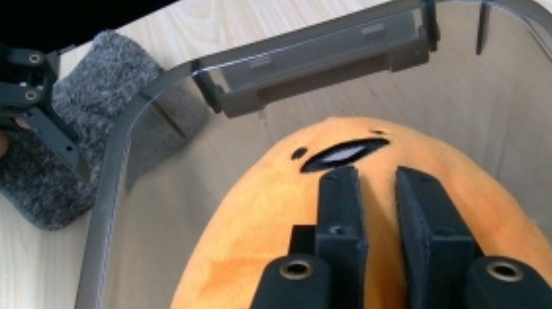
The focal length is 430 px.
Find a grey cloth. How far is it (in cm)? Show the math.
Position in the image: (51, 196)
Opposite edges: (20, 208), (148, 57)
Size in pixels = sqrt((148 - 20)**2 + (208 - 57)**2) = 198 px
Actual size ~ 14.1 cm
Depth = focal length * actual size / size in pixels = 430 * 14.1 / 198 = 30.6 cm
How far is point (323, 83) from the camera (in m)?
0.184
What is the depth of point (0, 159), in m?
0.294
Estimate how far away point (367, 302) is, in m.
0.084
